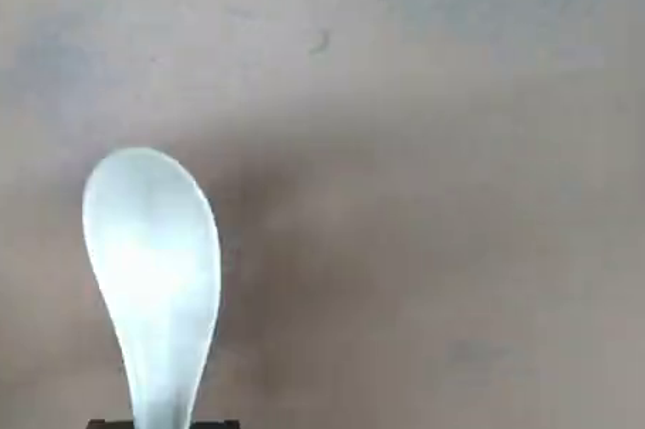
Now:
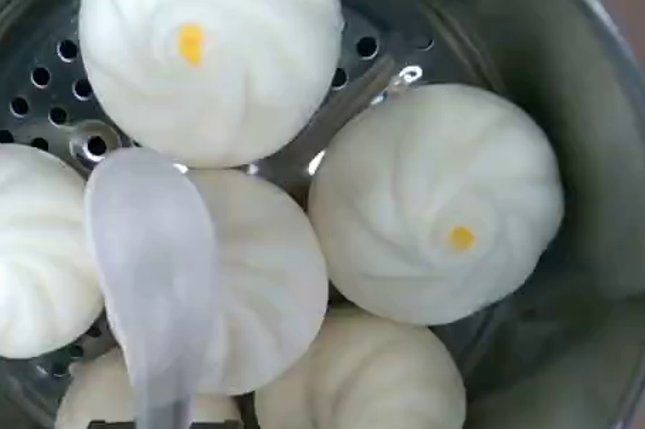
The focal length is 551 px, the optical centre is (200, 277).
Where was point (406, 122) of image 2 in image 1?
out of view
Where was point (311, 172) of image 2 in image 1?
out of view
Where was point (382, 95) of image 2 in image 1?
out of view
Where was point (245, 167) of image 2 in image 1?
out of view
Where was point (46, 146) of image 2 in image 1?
out of view
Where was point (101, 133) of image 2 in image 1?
out of view
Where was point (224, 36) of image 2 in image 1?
out of view
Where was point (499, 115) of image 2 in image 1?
out of view
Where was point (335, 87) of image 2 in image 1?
out of view
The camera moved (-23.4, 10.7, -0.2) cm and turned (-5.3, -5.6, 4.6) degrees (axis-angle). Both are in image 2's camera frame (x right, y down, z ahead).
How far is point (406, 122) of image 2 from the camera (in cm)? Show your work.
Match in image 1: out of view, so can't triangulate
Depth ~ 16.1 cm
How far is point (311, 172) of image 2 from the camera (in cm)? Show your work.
Match in image 1: out of view, so can't triangulate
Depth ~ 20.1 cm
